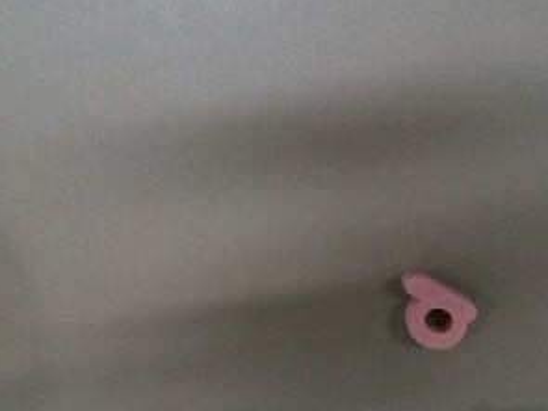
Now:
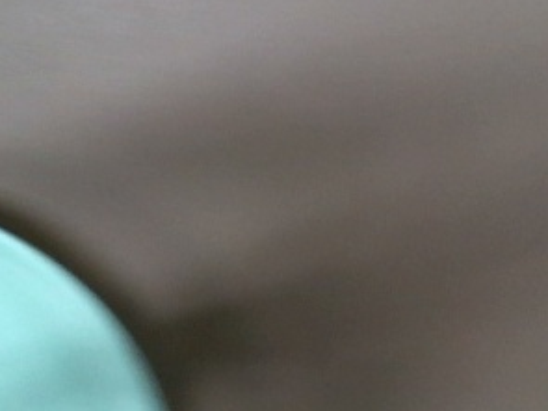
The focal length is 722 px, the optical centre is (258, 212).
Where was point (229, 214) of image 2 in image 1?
[35, 200]
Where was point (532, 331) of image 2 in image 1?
[293, 344]
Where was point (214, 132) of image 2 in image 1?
[27, 129]
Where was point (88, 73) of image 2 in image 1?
out of view
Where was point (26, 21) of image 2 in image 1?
out of view
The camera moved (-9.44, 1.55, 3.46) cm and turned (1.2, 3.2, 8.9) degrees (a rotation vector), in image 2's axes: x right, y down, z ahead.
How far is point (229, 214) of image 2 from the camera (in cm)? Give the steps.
Match in image 1: (35, 200)
Lens distortion: small
Corrected for the turn = (35, 200) rotated by (-1.2, -3.2, -8.9) degrees = (-8, 253)
Disparity in x = -8 − 229 = -237 px
Pixels from centre = -8 − 258 = -266 px
Depth = (focal length × move right − pixels from centre × move ahead) / disparity = (722 × (-9.44) − (-266) × 3.46) / (-237) = (-6815.68 − (-920.36)) / (-237) = -5895.32 / (-237) = 24.9 cm
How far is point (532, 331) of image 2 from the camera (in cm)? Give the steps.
Match in image 1: (293, 344)
Lens distortion: small
Corrected for the turn = (293, 344) rotated by (-1.2, -3.2, -8.9) degrees = (274, 355)
Disparity in x = 274 − 532 = -258 px
Pixels from centre = 274 − 258 = 16 px
Depth = (focal length × move right − pixels from centre × move ahead) / disparity = (722 × (-9.44) − 16 × 3.46) / (-258) = (-6815.68 − 55.36) / (-258) = -6871.04 / (-258) = 26.6 cm
